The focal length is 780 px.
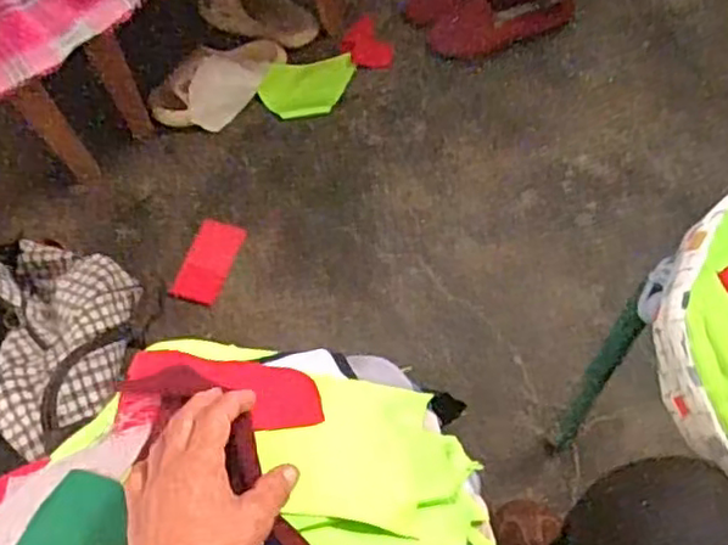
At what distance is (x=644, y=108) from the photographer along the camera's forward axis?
114.5 centimetres

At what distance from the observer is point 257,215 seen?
44.89 inches

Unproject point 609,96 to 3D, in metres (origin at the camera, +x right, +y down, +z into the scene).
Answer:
(0.371, -0.266, 1.174)

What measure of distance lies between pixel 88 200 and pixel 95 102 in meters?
0.15

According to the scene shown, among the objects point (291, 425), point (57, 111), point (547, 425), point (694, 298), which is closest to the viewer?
point (694, 298)

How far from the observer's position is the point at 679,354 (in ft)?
1.55

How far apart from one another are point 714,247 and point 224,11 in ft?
3.22

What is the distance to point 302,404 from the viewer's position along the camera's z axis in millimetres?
565

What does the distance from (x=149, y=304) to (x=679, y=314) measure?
0.78 metres

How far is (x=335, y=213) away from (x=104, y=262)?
32.4 centimetres

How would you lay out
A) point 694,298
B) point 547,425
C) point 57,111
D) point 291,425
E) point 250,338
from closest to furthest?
1. point 694,298
2. point 291,425
3. point 547,425
4. point 250,338
5. point 57,111

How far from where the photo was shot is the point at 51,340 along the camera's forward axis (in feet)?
3.18

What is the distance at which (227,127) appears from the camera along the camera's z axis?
1220mm

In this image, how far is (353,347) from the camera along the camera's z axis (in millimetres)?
1027

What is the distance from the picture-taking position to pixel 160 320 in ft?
3.50

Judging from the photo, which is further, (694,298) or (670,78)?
(670,78)

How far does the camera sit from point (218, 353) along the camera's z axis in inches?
25.81

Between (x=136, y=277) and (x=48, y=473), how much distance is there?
553 millimetres

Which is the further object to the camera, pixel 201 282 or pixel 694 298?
pixel 201 282

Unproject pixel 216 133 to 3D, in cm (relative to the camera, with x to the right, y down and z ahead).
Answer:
(-23.2, -21.9, 121.8)

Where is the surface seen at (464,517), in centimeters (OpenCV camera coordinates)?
(6.9, 17.0, 53.7)

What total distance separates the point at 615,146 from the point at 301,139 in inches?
18.38

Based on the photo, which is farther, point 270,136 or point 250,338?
point 270,136
